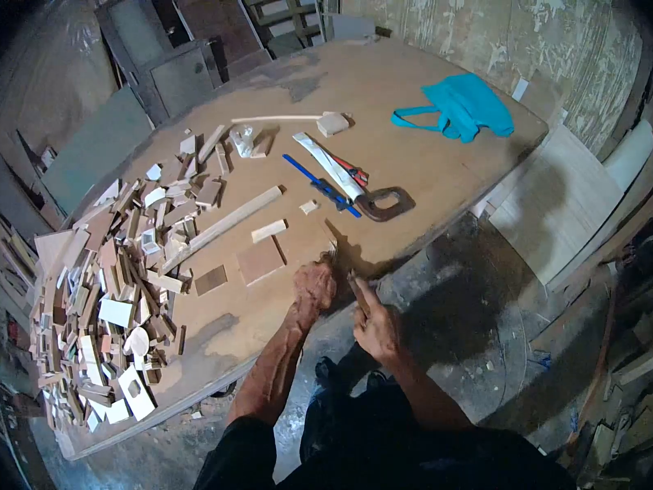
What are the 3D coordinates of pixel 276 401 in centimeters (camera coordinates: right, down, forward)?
(-7.5, 22.4, 30.6)

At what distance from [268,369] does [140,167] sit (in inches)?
41.28

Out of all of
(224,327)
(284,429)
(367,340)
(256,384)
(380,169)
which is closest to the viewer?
(256,384)

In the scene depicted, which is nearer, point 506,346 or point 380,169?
point 380,169

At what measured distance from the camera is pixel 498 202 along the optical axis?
1.353 metres

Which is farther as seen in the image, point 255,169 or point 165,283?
point 255,169

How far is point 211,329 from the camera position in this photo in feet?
1.638

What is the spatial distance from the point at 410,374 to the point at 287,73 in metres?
1.211

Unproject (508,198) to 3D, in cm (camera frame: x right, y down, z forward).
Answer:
(116.3, -31.1, 127.7)

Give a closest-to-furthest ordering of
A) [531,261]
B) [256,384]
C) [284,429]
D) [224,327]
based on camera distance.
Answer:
[256,384], [224,327], [284,429], [531,261]

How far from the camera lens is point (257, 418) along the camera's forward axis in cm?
27.0

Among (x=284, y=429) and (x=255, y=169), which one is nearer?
(x=255, y=169)

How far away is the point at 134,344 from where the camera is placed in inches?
18.59

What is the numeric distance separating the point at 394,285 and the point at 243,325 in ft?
3.281

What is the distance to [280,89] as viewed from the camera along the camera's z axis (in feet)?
2.883

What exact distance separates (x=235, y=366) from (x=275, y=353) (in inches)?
7.39

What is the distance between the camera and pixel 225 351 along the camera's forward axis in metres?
0.475

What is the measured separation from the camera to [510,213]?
4.193 feet

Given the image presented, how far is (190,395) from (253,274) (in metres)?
0.336

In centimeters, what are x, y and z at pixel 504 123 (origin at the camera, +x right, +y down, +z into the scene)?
(58.4, -41.1, 60.6)

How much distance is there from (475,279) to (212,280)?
1368 mm

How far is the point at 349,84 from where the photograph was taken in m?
0.819

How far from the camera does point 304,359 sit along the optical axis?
1282 millimetres
